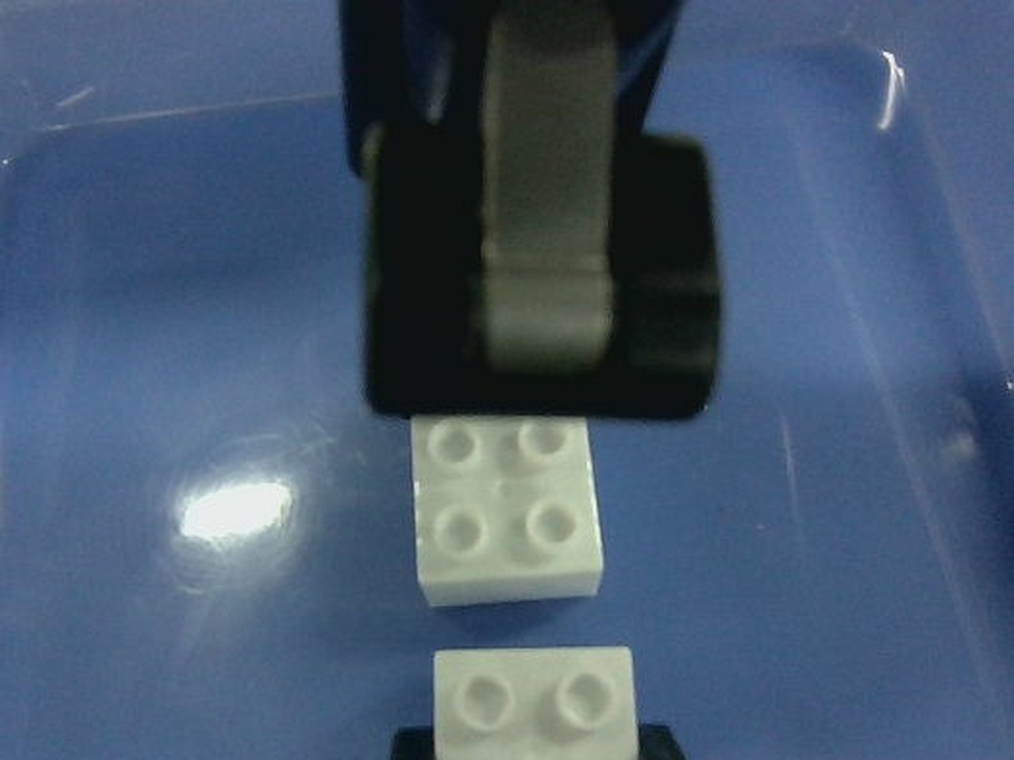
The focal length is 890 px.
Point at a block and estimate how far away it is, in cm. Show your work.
Location: (535, 722)
Edges: (435, 756), (637, 756)
Size in pixels = 637 - 435 = 202 px
Actual size ≈ 3.1 cm
Depth = focal length · actual size / size in pixels = 890 · 3.1 / 202 = 13.7 cm
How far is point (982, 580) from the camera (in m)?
0.162
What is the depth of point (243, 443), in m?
0.184
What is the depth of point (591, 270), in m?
0.065
